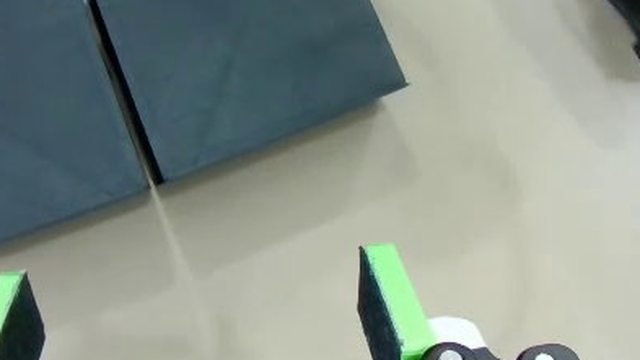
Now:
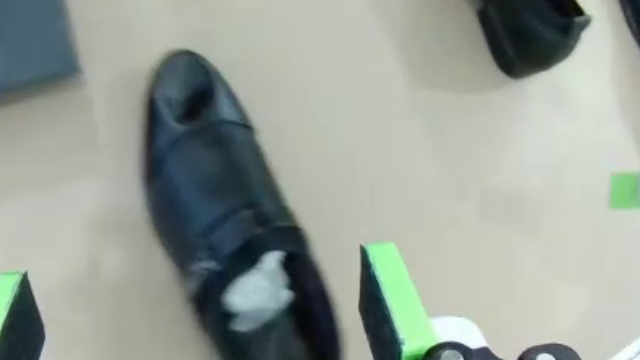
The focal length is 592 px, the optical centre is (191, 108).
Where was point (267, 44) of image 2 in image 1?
[507, 61]
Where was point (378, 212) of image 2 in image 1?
[610, 178]
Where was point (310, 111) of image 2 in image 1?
[548, 108]
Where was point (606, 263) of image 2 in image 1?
out of view
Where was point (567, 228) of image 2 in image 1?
out of view
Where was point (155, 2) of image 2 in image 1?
[419, 37]
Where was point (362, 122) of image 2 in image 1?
[583, 112]
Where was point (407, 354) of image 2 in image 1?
on the gripper
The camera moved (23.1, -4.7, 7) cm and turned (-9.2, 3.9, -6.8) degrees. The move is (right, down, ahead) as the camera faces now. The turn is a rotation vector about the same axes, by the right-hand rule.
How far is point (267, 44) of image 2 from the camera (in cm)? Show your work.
In image 1: (507, 61)
Lens distortion: too large to triangulate
Depth ≈ 48.4 cm
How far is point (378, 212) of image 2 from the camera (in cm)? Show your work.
In image 1: (610, 178)
Lens distortion: too large to triangulate
Depth ≈ 45.5 cm
